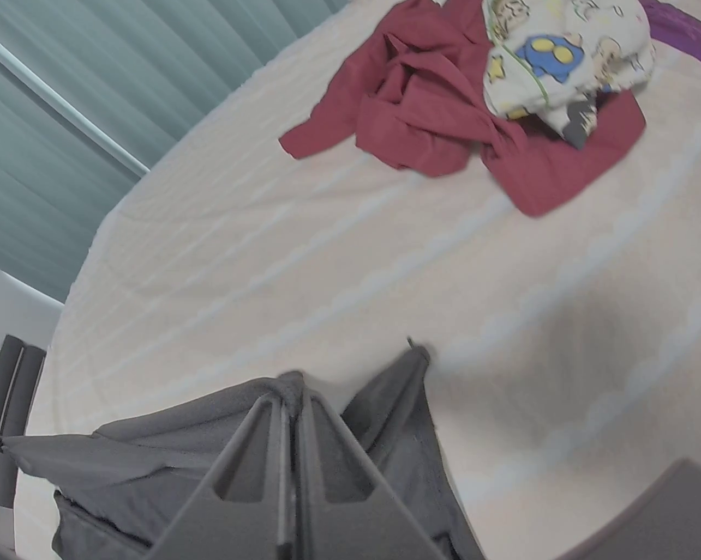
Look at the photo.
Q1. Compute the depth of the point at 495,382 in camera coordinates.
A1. From the lens, the point at 495,382 is about 16.3 centimeters away.

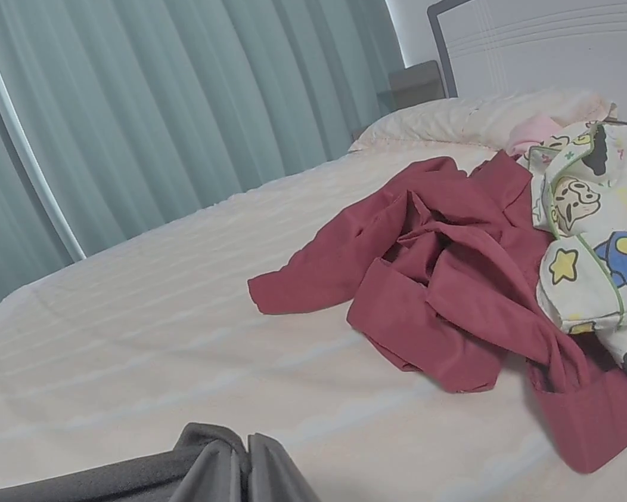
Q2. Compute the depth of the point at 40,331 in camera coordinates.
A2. From the lens, the point at 40,331 is about 45.1 centimeters away.

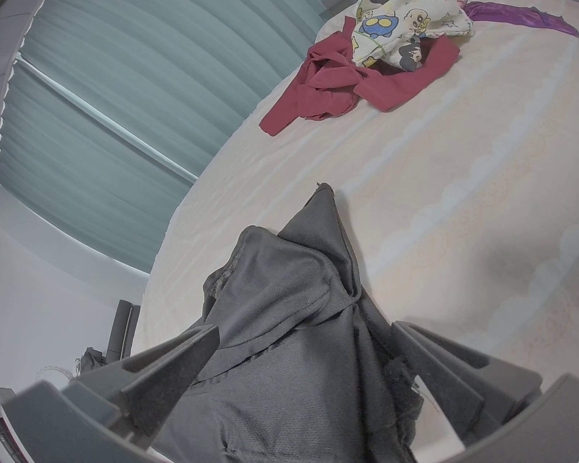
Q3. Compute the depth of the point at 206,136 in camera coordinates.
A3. From the lens, the point at 206,136 is about 132.8 centimeters away.

